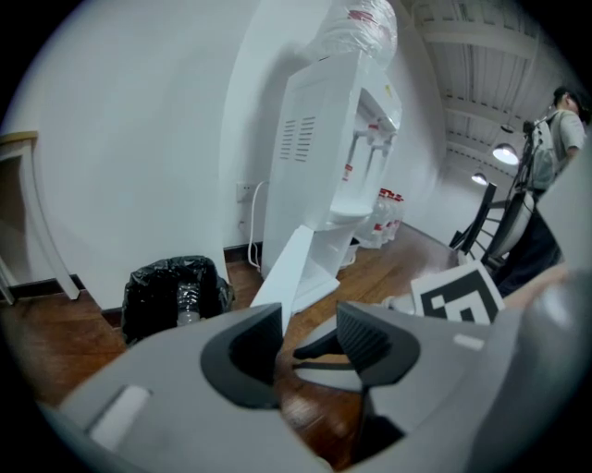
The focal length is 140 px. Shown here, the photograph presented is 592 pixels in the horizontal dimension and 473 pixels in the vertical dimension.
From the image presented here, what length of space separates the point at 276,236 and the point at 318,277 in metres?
0.303

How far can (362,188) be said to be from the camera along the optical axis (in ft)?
1.366

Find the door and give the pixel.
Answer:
[296,272]

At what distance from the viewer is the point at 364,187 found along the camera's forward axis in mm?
420

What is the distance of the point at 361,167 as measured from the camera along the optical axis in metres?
0.361

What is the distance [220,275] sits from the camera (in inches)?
16.70

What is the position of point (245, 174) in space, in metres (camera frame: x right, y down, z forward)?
(-0.230, -0.258, 0.542)

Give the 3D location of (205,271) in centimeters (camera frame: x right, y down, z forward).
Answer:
(-23.6, 9.2, 30.6)

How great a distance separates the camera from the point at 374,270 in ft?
2.852

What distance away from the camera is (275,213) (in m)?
0.461

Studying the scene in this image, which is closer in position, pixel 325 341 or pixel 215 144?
pixel 325 341

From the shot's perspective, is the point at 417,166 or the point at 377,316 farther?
the point at 417,166

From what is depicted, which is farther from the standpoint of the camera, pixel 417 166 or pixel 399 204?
pixel 417 166

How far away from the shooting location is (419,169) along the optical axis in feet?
5.745

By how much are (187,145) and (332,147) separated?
0.313m

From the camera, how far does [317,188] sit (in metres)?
0.305

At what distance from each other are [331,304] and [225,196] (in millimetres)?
667

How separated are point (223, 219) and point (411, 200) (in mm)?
2830
